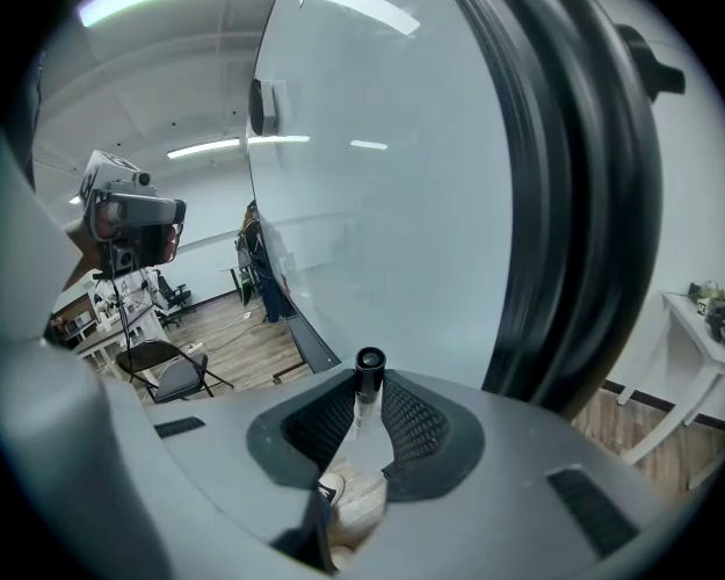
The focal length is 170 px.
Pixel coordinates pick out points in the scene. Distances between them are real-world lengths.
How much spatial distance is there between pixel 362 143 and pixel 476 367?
0.14 metres

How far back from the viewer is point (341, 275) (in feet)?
0.57

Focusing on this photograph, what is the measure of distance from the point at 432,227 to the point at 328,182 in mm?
108

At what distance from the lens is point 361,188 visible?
0.10m

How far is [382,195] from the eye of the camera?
0.302 feet

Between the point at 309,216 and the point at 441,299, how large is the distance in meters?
0.18

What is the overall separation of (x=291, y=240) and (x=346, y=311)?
0.662ft

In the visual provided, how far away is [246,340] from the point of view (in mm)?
1869

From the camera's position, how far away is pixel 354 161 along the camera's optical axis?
101 millimetres

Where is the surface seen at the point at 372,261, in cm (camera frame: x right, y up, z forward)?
(0.7, 2.0, 12.1)

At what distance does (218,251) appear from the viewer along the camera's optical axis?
319.0 cm

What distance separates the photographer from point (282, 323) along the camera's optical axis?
2089 millimetres

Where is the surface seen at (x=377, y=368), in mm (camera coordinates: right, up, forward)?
(9, -46, 97)

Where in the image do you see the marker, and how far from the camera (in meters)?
(368, 369), 0.097 meters

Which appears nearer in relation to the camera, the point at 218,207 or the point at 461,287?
the point at 461,287

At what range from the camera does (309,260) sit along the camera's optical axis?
9.97 inches

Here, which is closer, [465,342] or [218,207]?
[465,342]

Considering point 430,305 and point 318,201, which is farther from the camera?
point 318,201
